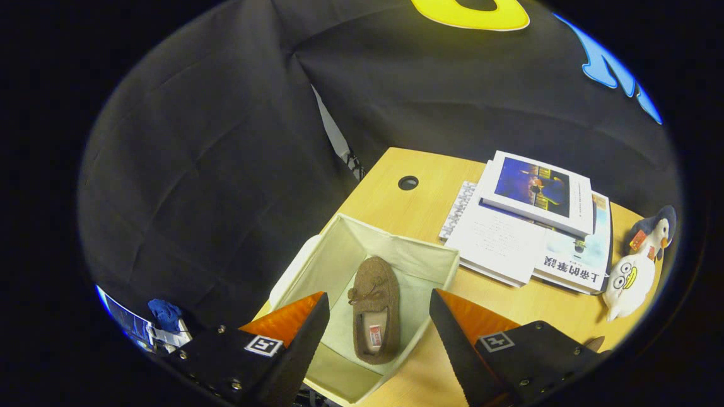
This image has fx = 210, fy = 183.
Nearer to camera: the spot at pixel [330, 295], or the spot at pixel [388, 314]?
the spot at pixel [388, 314]
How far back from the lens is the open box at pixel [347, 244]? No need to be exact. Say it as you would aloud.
fourteen inches
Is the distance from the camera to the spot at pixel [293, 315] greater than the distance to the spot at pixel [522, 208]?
no
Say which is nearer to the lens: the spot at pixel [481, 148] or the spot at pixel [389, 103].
the spot at pixel [481, 148]
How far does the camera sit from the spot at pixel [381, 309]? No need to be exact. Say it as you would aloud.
thirteen inches
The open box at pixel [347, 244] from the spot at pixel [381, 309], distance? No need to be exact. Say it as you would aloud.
six inches
